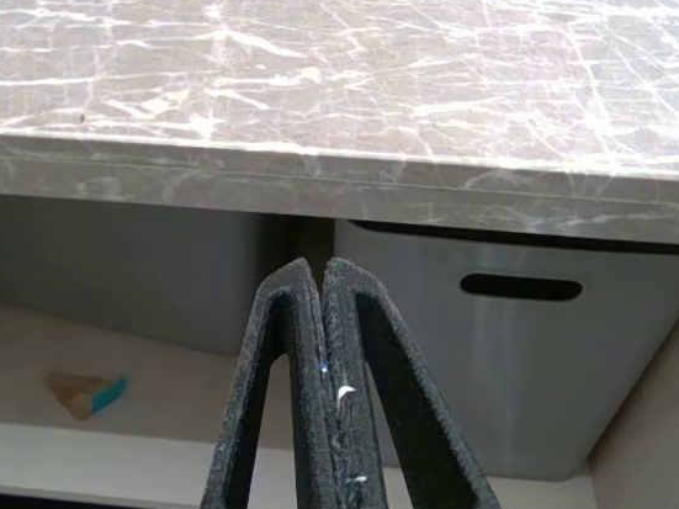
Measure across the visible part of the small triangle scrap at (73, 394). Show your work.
Physical size ≈ 6.5 cm
Edge pixels: (50, 392), (114, 400)
Size in pixels = sqrt((114 - 50)^2 + (400 - 392)^2) = 64 px
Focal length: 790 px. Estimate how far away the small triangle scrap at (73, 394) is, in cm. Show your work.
Distance = focal length * physical size / size in pixels = 790 * 6.5 / 64 = 80.2 cm
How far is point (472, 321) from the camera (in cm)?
55.5
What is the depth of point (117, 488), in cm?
72.1
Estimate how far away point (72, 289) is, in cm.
79.8
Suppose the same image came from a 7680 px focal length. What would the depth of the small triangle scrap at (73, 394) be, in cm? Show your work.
Distance = focal length * physical size / size in pixels = 7680 * 6.5 / 64 = 780.0 cm
